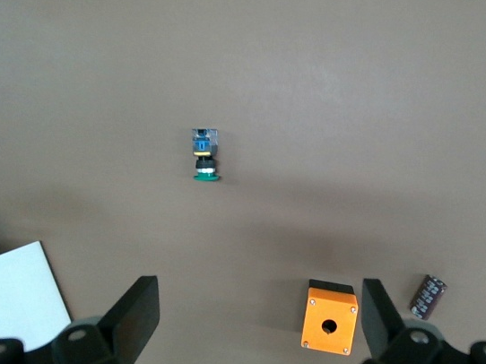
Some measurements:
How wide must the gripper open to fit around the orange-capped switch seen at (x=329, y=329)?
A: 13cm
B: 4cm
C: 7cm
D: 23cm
C

